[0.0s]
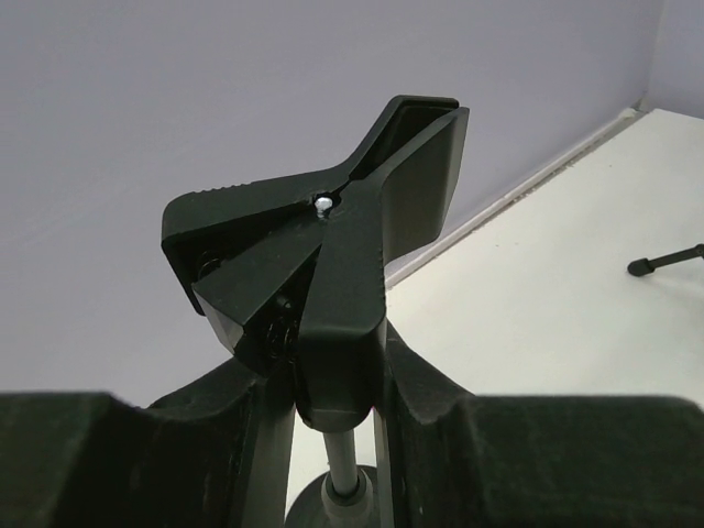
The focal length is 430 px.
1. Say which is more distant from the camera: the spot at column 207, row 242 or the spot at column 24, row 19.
The spot at column 24, row 19
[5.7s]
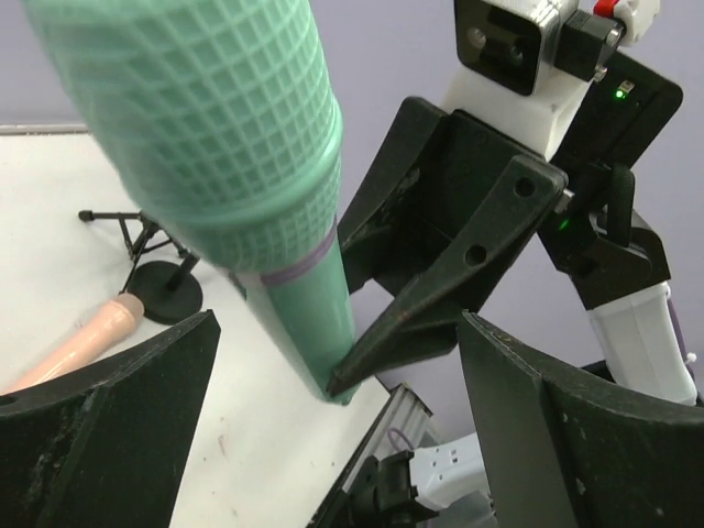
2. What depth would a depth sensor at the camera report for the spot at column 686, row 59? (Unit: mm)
Approximately 549 mm
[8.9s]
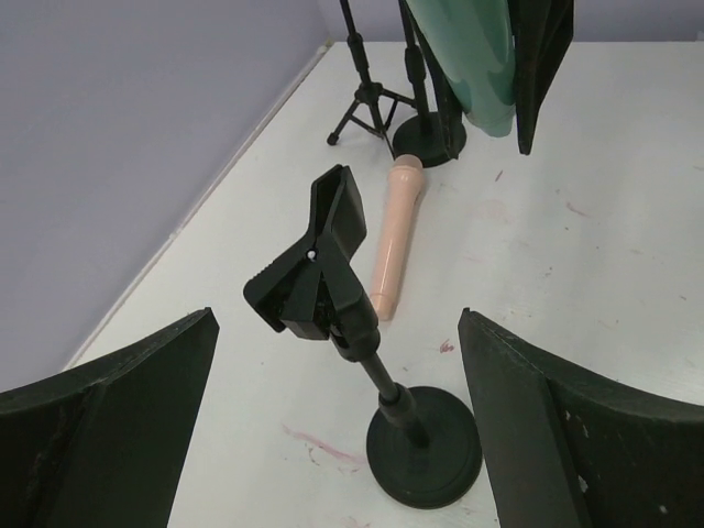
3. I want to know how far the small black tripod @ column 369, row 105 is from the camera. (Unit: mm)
Approximately 616 mm
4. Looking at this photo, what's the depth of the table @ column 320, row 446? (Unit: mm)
Approximately 440 mm
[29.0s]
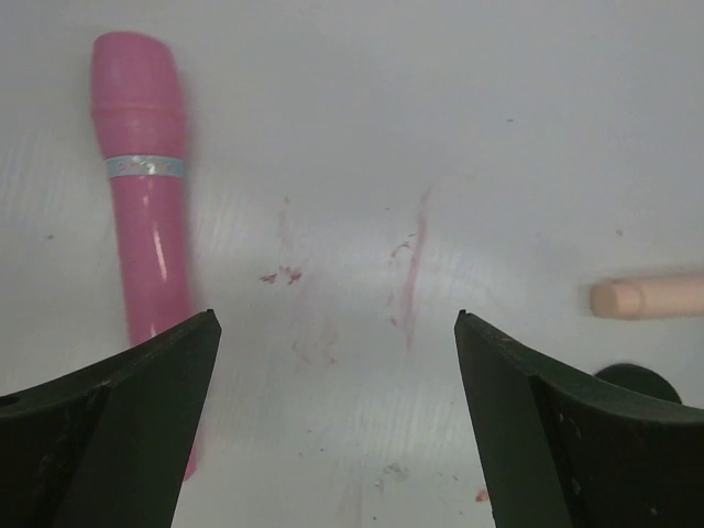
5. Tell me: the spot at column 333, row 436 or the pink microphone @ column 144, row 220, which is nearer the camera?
The pink microphone @ column 144, row 220
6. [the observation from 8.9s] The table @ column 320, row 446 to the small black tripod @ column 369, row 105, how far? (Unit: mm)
Approximately 456 mm
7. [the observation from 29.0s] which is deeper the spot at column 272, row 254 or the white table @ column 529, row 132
The white table @ column 529, row 132
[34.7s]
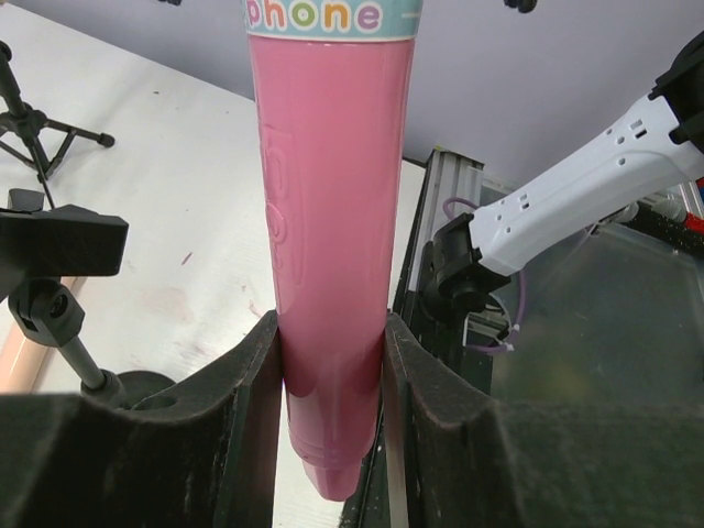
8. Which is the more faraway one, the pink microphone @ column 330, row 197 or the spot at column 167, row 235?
The spot at column 167, row 235
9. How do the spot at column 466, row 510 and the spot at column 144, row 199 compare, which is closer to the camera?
The spot at column 466, row 510
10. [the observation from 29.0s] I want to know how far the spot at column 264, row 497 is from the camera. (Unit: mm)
Approximately 268 mm
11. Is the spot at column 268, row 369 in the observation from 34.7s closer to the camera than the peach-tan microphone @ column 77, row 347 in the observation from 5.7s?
Yes
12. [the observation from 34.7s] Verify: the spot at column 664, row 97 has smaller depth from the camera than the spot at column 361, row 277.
No
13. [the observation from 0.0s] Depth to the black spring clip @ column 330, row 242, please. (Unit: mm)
Approximately 77 mm
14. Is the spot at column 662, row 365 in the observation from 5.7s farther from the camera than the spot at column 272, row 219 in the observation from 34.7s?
Yes
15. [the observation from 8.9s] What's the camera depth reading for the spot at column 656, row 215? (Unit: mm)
Approximately 478 mm
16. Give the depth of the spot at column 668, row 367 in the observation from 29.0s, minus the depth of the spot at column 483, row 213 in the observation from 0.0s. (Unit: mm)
-189 mm
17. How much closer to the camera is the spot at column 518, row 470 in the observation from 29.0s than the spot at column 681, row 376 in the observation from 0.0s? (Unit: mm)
256 mm
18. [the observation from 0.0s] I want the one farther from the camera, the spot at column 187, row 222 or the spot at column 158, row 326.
The spot at column 158, row 326
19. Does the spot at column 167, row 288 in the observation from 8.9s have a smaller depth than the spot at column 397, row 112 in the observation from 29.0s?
No
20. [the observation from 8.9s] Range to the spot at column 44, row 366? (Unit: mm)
Approximately 585 mm
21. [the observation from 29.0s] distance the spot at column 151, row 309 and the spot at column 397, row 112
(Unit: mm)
Approximately 198 mm
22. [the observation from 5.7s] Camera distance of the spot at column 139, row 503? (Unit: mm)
Approximately 97 mm
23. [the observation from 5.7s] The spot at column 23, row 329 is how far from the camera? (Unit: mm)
Approximately 489 mm
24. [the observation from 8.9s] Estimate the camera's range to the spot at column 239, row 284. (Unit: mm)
Approximately 597 mm
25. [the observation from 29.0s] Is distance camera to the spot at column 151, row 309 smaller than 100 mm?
No
